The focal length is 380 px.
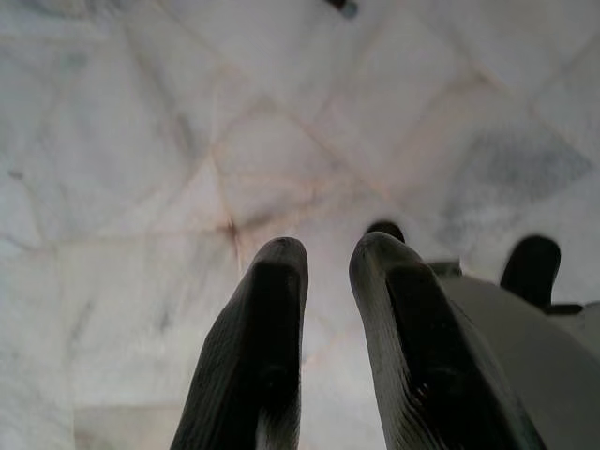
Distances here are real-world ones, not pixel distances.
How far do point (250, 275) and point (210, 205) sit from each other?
64.3 centimetres

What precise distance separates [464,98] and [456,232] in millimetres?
225

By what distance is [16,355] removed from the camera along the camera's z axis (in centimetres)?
77.2

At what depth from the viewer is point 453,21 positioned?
24.87 inches

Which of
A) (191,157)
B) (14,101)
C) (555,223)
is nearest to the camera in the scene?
(555,223)

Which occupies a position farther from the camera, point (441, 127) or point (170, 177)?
point (170, 177)

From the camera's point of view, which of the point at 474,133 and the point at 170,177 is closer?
the point at 474,133

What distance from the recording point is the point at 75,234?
74.8cm

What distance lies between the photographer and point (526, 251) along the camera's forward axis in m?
0.613

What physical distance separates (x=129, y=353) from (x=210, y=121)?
1.548 ft

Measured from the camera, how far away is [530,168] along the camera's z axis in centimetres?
62.1

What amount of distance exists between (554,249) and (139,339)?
2.487ft

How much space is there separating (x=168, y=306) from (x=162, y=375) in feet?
0.443

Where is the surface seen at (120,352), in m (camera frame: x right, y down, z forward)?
(-0.354, 0.252, 0.734)

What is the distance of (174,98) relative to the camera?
0.709m

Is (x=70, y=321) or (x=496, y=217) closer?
(x=496, y=217)

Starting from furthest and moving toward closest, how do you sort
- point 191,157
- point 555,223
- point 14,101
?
1. point 14,101
2. point 191,157
3. point 555,223

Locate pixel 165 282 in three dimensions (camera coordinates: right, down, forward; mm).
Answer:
(-259, 112, 716)

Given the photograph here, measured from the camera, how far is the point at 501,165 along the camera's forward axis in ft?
2.056

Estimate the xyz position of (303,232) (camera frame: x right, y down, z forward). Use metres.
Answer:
(0.002, 0.015, 0.674)

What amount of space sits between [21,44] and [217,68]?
1.629 feet

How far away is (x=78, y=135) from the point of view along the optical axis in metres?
0.767

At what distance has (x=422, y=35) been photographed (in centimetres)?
63.9
